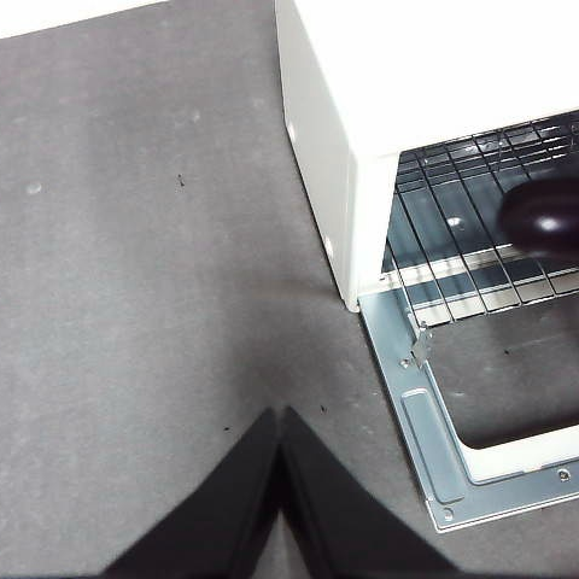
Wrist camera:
How far ahead of the fingertips, in the direction they point, is the oven at (440, 72)? Roughly 7.5 in.
Homework: in the wrist camera image, how far above or below the gripper axis is the oven at (440, 72)? 3.0 in up.
How much left-right adjustment before the fingers are lined up with the oven at (440, 72)? 3.1 in right.
